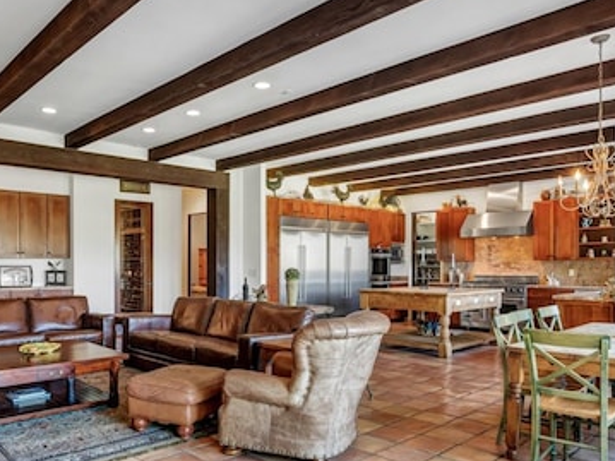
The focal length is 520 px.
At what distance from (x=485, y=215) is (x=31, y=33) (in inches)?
308

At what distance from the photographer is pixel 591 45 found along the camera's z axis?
4.05 m

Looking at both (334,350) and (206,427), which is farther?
(206,427)

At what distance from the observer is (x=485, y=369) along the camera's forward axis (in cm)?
590

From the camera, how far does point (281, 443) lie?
306 cm

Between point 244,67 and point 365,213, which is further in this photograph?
point 365,213

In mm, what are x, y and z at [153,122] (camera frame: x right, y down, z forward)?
(-1791, -1234, 5972)

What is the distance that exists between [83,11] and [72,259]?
17.1ft

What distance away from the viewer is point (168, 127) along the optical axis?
20.2 ft

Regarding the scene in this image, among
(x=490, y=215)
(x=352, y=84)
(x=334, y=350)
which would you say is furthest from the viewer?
(x=490, y=215)

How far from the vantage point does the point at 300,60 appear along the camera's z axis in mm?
4273

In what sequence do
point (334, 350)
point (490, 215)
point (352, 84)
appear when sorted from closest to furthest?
point (334, 350)
point (352, 84)
point (490, 215)

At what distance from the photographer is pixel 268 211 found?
845 centimetres

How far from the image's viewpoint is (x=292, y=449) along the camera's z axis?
3.03 metres

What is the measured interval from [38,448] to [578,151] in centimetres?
722

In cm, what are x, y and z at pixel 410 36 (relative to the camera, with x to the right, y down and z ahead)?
(70, -134, 382)

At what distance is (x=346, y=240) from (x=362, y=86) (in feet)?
17.4

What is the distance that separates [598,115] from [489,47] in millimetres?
1986

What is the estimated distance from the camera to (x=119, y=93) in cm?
492

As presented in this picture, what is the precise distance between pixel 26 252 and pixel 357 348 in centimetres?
589

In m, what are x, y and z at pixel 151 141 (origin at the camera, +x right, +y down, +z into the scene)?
(-2.08, -1.17, 6.83)

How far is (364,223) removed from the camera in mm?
10140

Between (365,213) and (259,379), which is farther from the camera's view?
(365,213)
